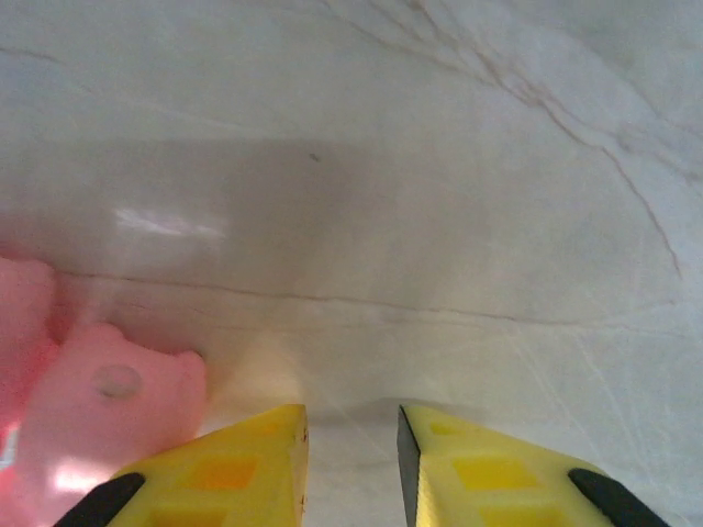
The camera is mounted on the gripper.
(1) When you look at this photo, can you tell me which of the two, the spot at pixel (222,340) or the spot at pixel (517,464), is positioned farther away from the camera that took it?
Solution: spot at pixel (222,340)
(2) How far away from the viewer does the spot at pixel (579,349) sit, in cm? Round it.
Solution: 9
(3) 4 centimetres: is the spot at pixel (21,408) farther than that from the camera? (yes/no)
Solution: yes
